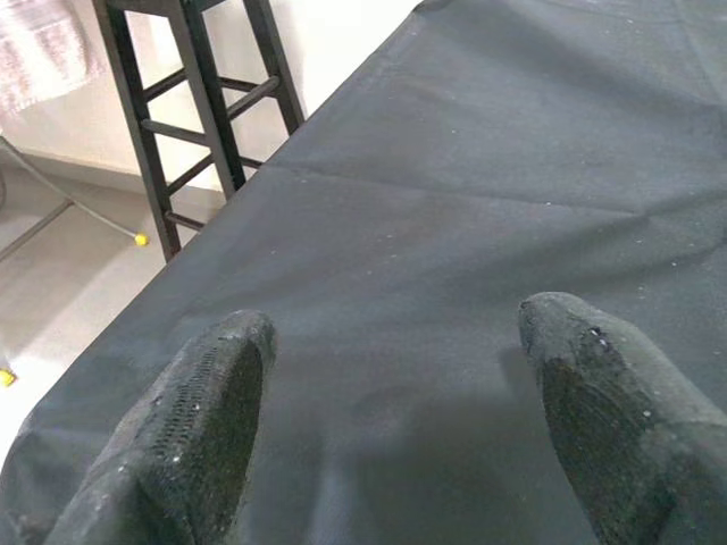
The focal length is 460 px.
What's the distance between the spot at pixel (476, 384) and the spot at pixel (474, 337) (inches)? 0.7 inches
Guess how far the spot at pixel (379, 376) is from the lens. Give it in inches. 5.6 inches
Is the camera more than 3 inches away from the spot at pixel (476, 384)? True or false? true
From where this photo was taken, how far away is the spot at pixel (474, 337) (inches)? 5.9 inches
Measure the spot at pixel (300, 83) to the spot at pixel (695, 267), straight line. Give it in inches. 35.2 inches
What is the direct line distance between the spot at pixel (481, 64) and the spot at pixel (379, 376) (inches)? 8.8 inches
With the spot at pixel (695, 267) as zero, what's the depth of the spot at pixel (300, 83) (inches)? 30.2 inches
